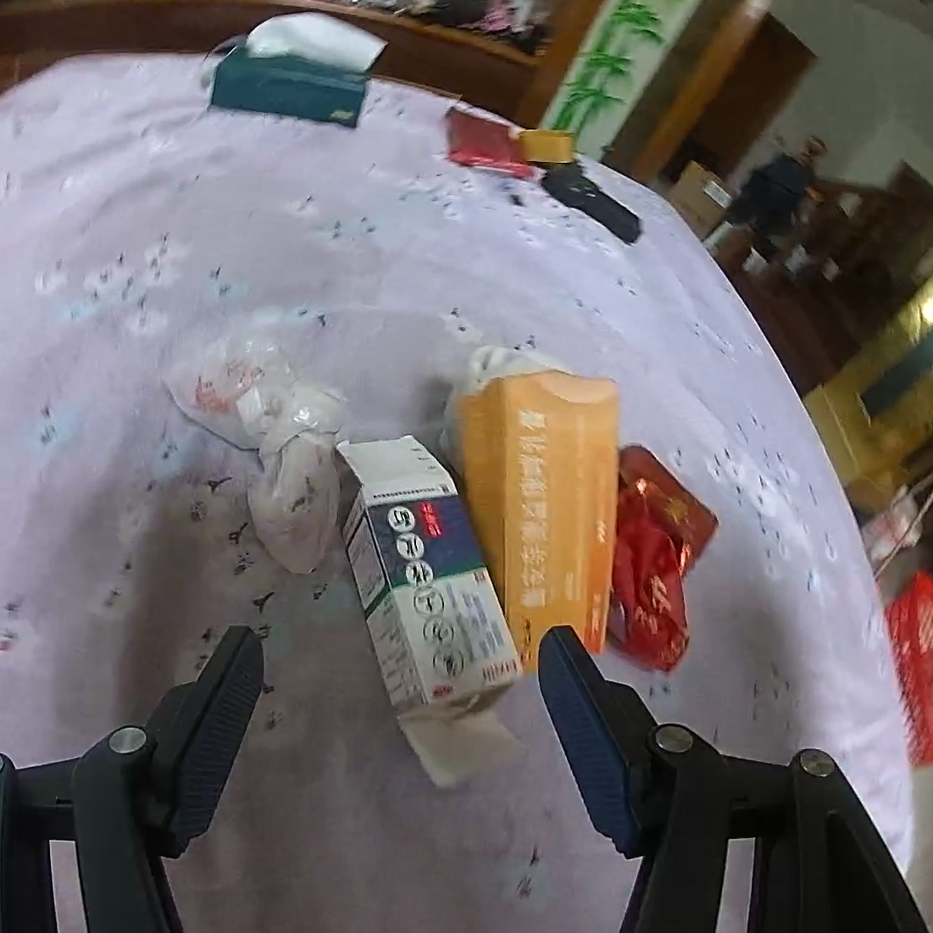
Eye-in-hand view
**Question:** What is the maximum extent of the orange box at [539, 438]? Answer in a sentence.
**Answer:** The overall length of the orange box at [539, 438] works out to 9.3 cm.

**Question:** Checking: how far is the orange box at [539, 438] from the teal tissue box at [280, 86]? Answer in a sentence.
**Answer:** Measured in 3D, the distance from the orange box at [539, 438] to the teal tissue box at [280, 86] is 43.0 cm.

